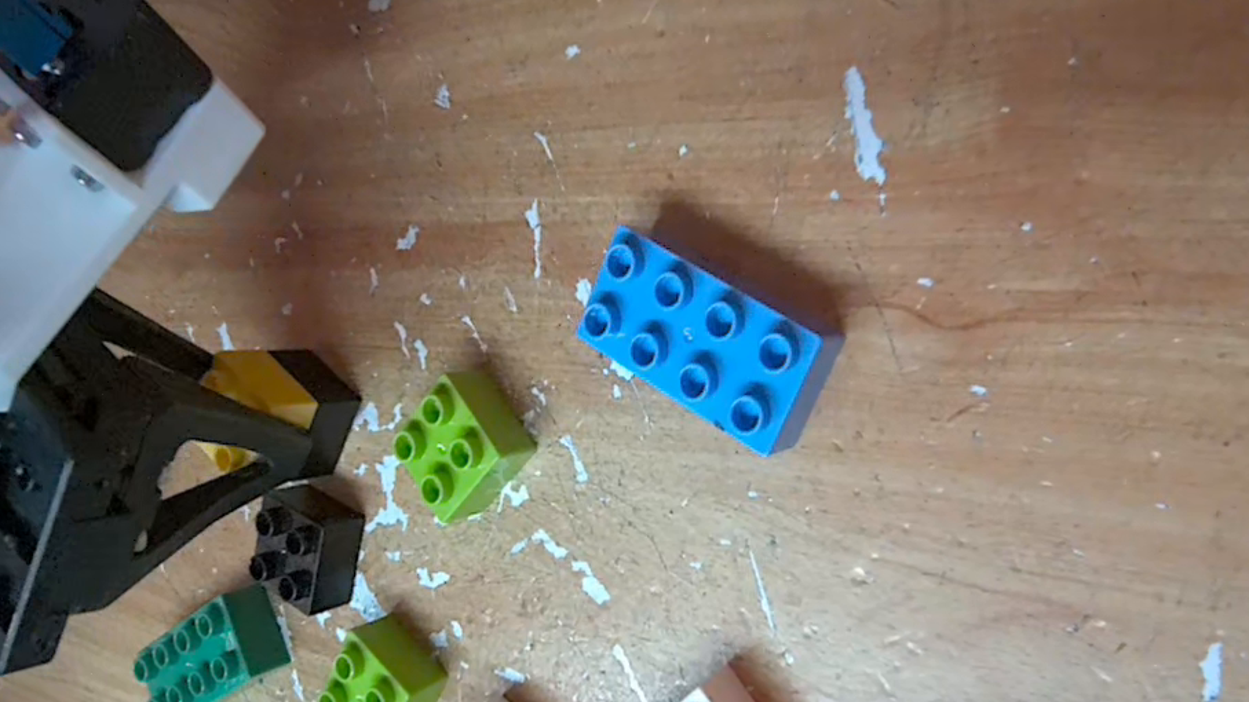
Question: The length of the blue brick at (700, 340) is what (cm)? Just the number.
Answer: 6.6

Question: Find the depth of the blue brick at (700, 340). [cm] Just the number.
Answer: 23.6

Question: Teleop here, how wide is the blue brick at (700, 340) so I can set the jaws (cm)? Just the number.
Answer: 3.0

